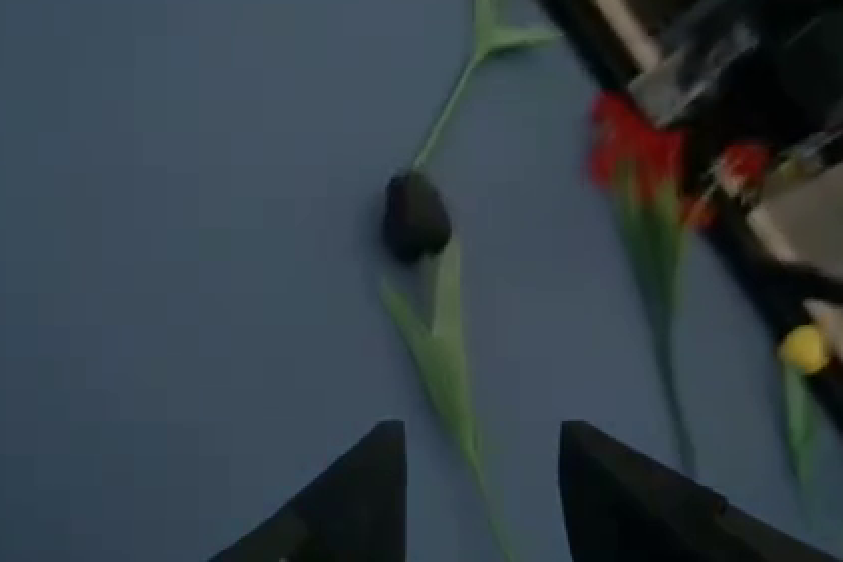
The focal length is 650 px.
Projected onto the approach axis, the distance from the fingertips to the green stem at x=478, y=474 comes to 190 mm.
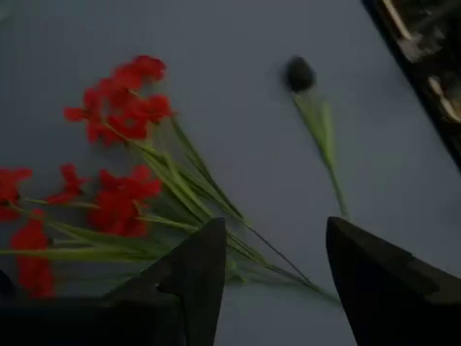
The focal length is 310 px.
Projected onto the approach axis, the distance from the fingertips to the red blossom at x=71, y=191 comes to 110 mm.
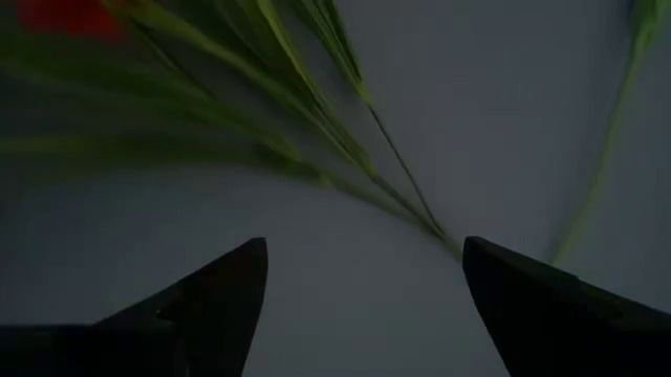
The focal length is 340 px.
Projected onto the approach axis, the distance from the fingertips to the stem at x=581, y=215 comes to 171 mm.
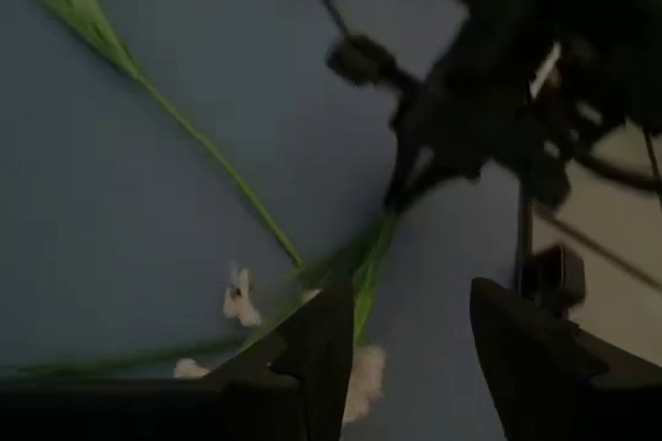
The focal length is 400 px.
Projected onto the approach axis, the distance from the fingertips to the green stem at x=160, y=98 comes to 195 mm.
